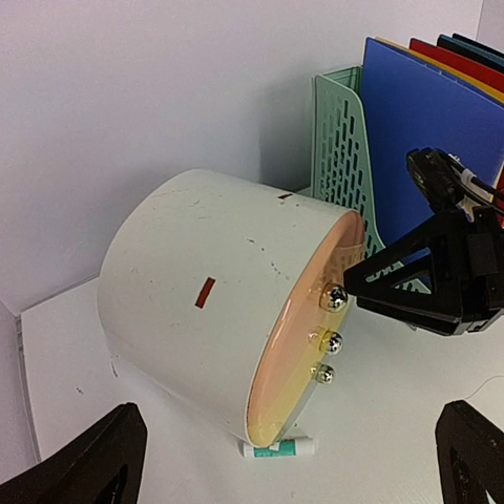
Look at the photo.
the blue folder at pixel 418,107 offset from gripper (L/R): right by 14.5 centimetres
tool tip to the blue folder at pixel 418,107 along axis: 33.9 centimetres
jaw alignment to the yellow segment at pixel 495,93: right by 20.4 centimetres, up by 9.9 centimetres
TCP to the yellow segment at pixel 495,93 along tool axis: 27.0 centimetres
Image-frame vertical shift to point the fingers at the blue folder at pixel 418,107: up
